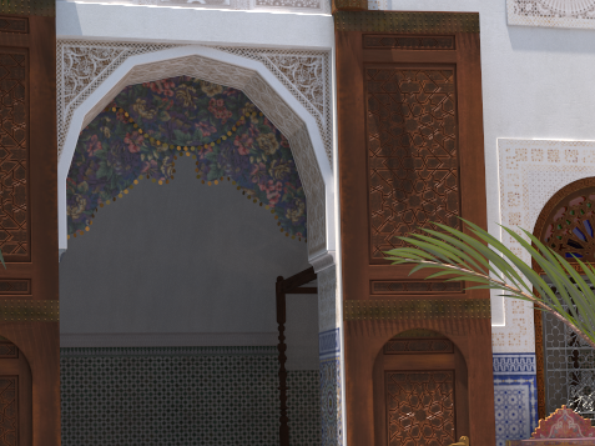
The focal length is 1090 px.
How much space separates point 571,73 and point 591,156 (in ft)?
1.17

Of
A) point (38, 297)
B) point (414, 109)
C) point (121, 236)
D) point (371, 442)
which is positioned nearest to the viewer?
point (38, 297)

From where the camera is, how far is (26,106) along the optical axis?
3.97 meters

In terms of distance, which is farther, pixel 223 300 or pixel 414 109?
pixel 223 300

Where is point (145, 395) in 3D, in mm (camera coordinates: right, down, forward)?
(-949, 1073, 6720)

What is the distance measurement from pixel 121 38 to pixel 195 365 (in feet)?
10.2

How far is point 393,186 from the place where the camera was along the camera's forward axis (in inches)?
169

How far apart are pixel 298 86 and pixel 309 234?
595 mm

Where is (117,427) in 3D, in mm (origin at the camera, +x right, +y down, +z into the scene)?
(-1112, 1266, 6637)

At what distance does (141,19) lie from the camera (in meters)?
4.22

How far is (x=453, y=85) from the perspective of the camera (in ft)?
14.5

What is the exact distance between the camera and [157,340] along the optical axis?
6.80 metres

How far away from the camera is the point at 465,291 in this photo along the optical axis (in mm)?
4279

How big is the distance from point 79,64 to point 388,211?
51.3 inches

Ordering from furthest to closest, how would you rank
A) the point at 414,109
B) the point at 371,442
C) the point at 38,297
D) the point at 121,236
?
the point at 121,236 > the point at 414,109 > the point at 371,442 > the point at 38,297

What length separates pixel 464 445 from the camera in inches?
163

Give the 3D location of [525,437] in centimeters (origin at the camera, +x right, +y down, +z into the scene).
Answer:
(90, 85, 437)

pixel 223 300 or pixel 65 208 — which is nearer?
pixel 65 208

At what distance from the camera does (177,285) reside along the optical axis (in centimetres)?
690

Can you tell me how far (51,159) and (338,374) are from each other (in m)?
1.36

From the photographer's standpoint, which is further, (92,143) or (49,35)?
(92,143)

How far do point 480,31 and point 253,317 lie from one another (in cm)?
292

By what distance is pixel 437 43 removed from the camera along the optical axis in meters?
4.45
